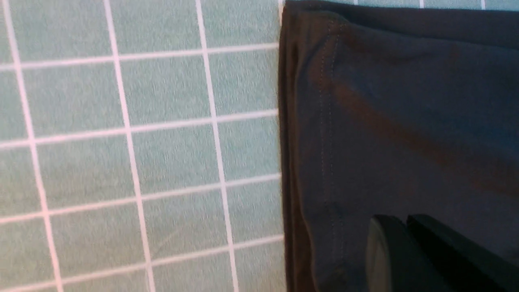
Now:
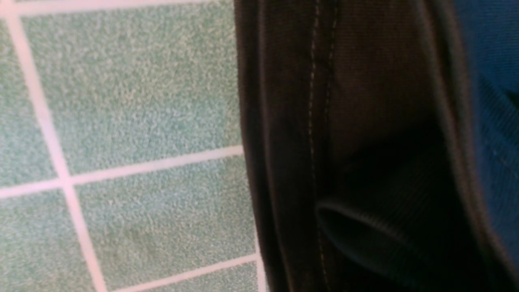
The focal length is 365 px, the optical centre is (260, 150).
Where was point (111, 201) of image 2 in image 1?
out of view
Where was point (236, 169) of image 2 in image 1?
out of view
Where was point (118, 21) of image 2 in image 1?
[263, 251]
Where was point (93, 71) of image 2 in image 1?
[254, 268]
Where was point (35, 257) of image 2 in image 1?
out of view
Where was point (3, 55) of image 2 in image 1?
[228, 266]
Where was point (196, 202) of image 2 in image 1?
out of view
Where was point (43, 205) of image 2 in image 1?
out of view
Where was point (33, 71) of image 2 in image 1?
[236, 270]
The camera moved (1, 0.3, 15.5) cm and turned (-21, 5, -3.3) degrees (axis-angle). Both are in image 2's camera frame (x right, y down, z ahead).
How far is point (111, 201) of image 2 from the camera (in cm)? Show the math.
Same point in image 1: out of view, so can't triangulate
Depth by eye ≈ 9.2 cm
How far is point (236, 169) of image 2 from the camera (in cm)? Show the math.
Same point in image 1: out of view, so can't triangulate
Depth by eye ≈ 9.9 cm
